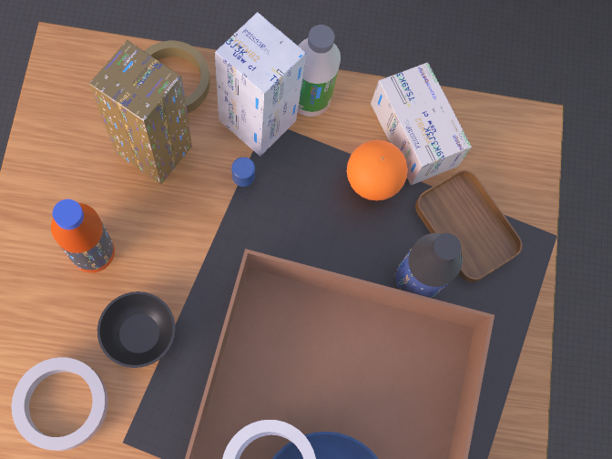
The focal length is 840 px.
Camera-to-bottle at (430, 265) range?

919 millimetres

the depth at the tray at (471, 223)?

1079 millimetres

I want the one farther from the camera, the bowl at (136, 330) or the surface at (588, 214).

the surface at (588, 214)

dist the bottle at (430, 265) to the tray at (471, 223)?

183 millimetres

